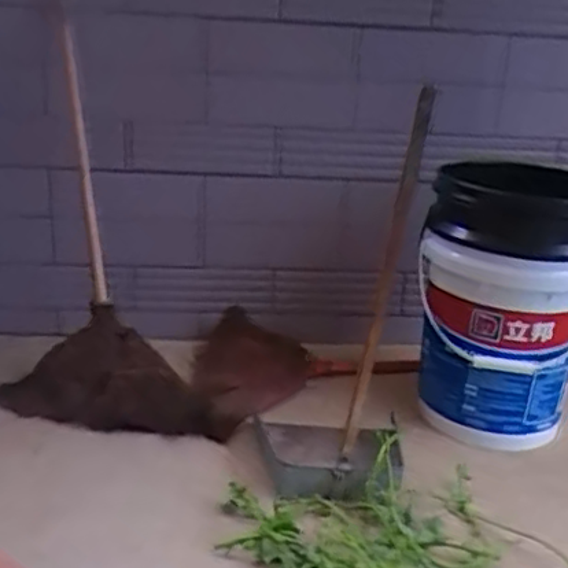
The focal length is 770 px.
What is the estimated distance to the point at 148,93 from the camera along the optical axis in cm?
142.6

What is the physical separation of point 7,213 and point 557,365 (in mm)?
1051

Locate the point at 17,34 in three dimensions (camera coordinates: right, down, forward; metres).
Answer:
(-0.487, -0.455, 1.420)

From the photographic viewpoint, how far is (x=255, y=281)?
1591mm

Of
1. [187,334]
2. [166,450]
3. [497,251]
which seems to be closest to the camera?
[497,251]

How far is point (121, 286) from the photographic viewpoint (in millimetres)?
1624

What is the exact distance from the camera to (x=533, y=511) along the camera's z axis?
1279 millimetres

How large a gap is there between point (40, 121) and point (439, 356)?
845mm

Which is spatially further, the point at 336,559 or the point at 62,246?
the point at 62,246

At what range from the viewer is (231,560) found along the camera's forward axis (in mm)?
1025

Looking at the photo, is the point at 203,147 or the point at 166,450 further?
the point at 203,147

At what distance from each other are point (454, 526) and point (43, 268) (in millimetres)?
903

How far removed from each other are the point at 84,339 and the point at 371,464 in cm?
56.2

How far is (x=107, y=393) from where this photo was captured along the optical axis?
1344 mm

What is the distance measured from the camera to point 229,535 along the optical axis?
105.9 centimetres

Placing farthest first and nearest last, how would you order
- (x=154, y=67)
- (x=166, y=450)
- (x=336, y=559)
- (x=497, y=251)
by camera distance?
(x=154, y=67) → (x=166, y=450) → (x=497, y=251) → (x=336, y=559)

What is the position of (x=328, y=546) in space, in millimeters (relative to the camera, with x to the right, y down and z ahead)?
(60, 351, 1030)

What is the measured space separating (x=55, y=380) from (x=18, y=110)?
511mm

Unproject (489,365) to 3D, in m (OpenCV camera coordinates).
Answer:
(0.330, 0.132, 1.240)

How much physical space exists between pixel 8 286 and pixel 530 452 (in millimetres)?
1027

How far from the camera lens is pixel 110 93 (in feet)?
4.693

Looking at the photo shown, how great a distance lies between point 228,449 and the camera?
122.1 centimetres
